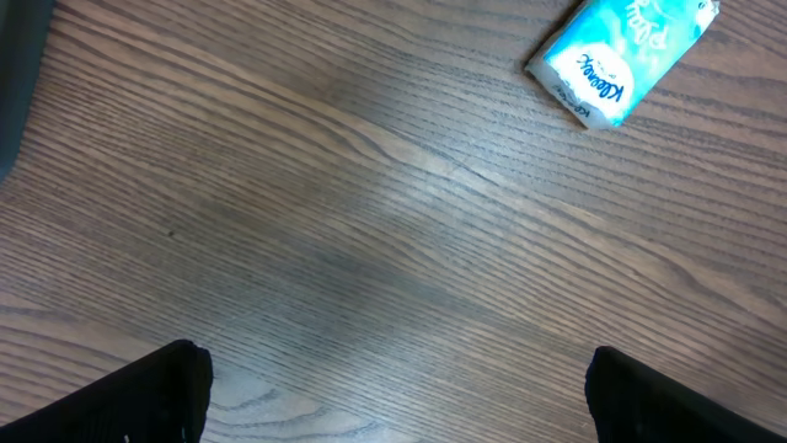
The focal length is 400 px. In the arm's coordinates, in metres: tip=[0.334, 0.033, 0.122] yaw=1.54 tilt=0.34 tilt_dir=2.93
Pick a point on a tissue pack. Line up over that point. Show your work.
Tissue pack: at (612, 51)
Spot straight below the gripper: (378, 255)
Gap right in the image ≈ 0.109 m
Gap up in the image ≈ 0.103 m
Image right, in the arm's axes = (cos(yaw), sin(yaw)) = (cos(1.54), sin(1.54)) = (0.031, 1.000)
Image up, in the arm's axes = (-sin(yaw), cos(yaw)) = (-1.000, 0.031)
Move = gap right × image right + gap up × image up = 0.109 × (0.031, 1.000) + 0.103 × (-1.000, 0.031) = (-0.100, 0.112) m
Goal = tip + move = (0.334, 0.033) + (-0.100, 0.112) = (0.234, 0.145) m
Length of the move = √((-0.100)² + 0.112²) = 0.150 m
Lined up already (within 0.02 m)? 0.150 ≥ 0.02, so no
